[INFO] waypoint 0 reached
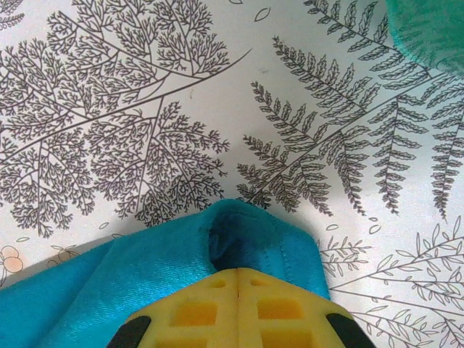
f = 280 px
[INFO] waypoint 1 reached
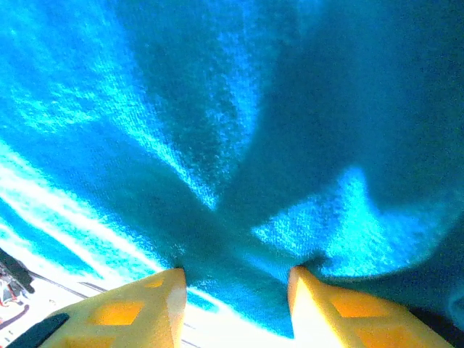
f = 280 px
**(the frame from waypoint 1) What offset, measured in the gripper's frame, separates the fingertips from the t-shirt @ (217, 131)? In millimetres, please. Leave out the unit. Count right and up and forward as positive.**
(-5, 52, -4)

